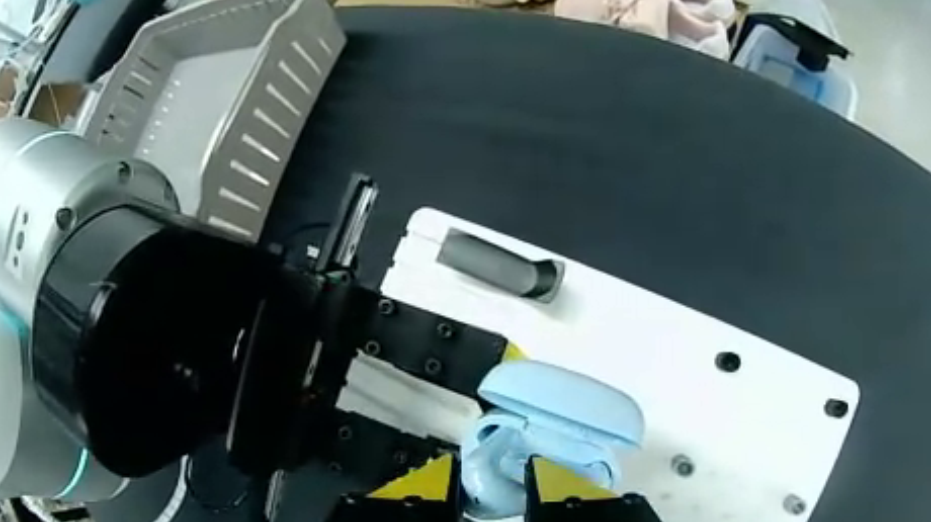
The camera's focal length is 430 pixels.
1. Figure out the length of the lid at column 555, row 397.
Around 1.8 inches, longest side.
